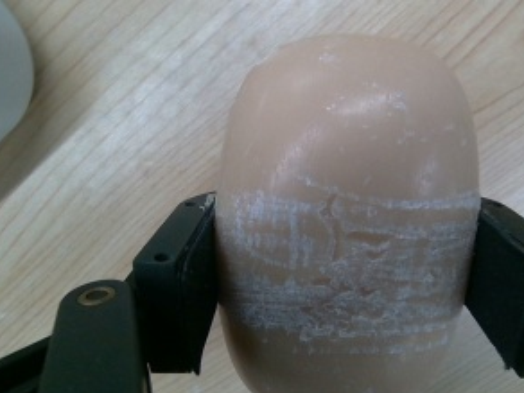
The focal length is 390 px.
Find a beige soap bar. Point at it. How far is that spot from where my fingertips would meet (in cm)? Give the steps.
Where the fingertips would meet: at (331, 241), depth ≈ 11.4 cm
Beige soap bar: at (349, 198), depth ≈ 6.2 cm
Forward = object depth - fingertip depth = 6.2 - 11.4 = -5.2 cm
Right of the fingertips ≈ -0.1 cm
Down from the fingertips ≈ -1.0 cm
Total distance = √(forward² + right² + down²) = √((-5.2)² + (-0.1)² + (-1.0)²) = 5.3 cm
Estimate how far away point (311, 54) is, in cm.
6.6
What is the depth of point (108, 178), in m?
0.122
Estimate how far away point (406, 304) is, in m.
0.070
